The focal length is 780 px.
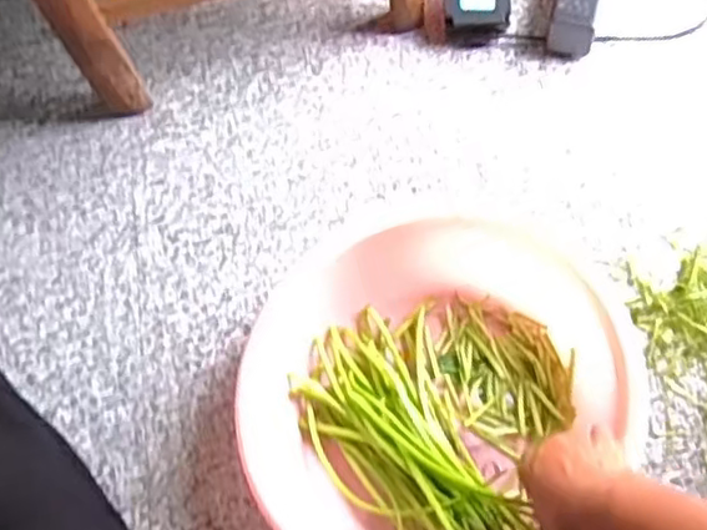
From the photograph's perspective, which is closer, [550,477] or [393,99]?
[550,477]

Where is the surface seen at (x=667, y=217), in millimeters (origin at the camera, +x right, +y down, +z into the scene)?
(321, -48, 762)

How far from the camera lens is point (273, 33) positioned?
3.006ft

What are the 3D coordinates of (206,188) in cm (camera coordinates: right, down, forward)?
(-15.2, -8.1, 84.8)

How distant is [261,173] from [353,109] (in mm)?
123

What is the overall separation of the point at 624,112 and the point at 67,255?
605 millimetres

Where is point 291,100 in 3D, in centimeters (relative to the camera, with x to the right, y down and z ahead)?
(-6.8, -18.4, 87.6)

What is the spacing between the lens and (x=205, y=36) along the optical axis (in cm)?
92.8

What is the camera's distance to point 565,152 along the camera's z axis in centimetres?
81.3

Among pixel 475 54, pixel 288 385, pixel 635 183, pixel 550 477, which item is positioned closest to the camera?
pixel 550 477

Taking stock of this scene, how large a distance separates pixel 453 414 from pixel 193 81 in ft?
1.56

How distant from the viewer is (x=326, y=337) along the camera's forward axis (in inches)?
29.00

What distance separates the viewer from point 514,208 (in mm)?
788

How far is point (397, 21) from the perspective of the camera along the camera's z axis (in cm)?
88.0

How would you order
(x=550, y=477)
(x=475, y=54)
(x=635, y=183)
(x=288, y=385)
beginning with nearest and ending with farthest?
(x=550, y=477), (x=288, y=385), (x=635, y=183), (x=475, y=54)

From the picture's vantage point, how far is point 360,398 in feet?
2.29

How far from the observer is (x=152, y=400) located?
768 millimetres

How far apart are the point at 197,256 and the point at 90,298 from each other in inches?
4.28

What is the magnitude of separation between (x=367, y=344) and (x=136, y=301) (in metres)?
0.24

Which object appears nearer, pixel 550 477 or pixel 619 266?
pixel 550 477

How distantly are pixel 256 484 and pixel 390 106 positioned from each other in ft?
1.40

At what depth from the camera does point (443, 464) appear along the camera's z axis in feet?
2.15

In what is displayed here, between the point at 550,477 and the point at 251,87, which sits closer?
the point at 550,477
